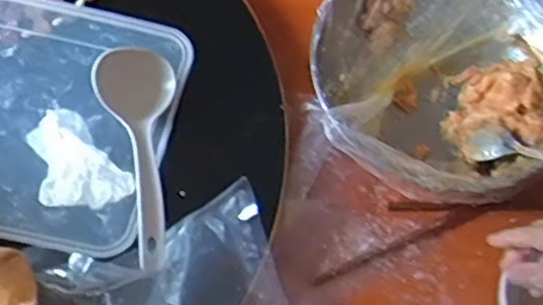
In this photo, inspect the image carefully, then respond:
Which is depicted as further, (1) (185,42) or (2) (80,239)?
(1) (185,42)

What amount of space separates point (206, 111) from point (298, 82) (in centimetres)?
10.0

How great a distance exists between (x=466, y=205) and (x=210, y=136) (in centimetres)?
25.8

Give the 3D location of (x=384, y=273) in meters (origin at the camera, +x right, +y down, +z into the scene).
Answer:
(0.102, 0.110, 0.624)

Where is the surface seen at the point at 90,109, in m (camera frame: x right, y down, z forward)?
(-0.166, -0.040, 0.629)

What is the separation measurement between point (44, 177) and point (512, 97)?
0.438 metres

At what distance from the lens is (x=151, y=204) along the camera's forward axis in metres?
0.585

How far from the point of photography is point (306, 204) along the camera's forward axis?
631 millimetres

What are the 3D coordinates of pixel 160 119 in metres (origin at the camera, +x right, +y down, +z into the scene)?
(-0.101, -0.030, 0.622)

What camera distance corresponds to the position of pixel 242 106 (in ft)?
2.233

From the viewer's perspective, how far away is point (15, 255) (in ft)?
1.650

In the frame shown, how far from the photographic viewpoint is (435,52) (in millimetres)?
677

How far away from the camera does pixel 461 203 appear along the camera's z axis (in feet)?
2.046

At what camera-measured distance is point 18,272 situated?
0.514 metres

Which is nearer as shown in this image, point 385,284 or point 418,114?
point 385,284

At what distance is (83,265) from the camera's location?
1.901 feet

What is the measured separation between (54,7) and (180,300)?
0.322 metres

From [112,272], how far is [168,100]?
0.513ft

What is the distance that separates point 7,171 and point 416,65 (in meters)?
0.399

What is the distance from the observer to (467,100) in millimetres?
685

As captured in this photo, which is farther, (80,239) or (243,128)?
(243,128)
